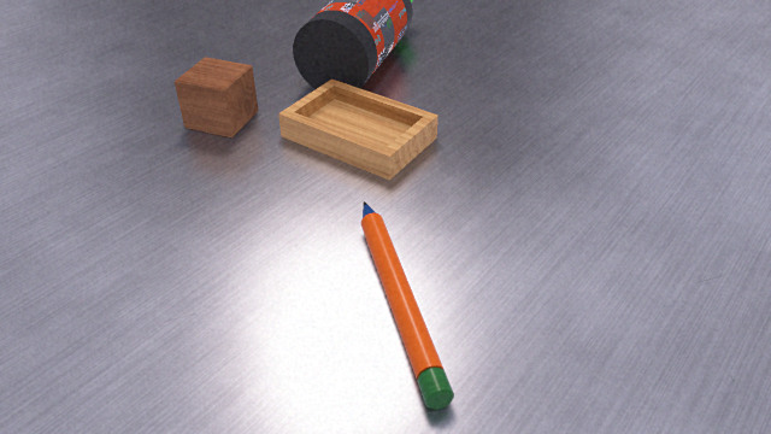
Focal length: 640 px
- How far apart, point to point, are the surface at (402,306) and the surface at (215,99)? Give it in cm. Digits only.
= 18
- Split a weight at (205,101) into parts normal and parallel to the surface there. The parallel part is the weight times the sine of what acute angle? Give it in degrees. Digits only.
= 90
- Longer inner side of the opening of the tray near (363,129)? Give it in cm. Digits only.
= 6
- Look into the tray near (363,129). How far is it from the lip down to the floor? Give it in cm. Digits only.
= 1
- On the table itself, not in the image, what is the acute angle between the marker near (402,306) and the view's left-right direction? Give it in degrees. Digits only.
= 75
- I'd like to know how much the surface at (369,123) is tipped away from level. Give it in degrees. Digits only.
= 0
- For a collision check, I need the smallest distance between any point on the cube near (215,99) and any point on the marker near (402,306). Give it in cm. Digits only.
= 10
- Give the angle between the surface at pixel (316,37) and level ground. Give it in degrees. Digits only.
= 90
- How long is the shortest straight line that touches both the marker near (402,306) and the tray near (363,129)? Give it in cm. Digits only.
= 3
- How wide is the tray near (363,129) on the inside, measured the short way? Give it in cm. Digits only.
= 4
